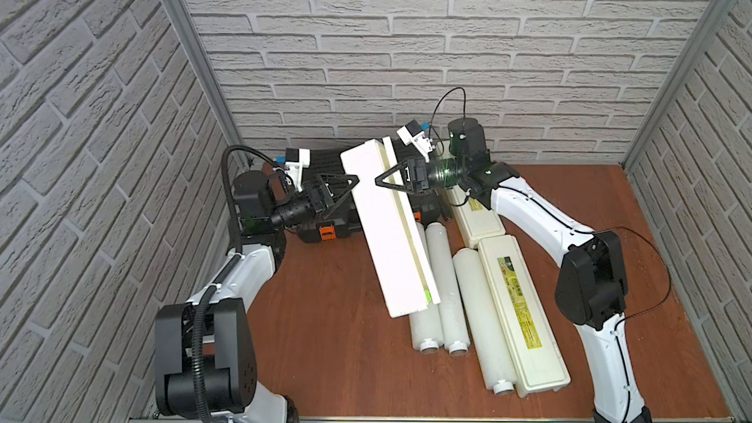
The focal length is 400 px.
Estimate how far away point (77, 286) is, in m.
0.650
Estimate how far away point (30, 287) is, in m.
0.572
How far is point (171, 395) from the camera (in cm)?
44.5
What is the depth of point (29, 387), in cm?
57.6
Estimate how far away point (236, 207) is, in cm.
65.2
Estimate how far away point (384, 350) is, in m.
0.877
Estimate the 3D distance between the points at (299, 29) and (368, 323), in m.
0.703
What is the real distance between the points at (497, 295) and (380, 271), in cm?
27.6
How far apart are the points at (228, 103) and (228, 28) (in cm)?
22.3
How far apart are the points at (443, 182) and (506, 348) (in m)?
0.366
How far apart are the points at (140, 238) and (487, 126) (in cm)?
90.0
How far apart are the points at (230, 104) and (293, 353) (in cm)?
69.2
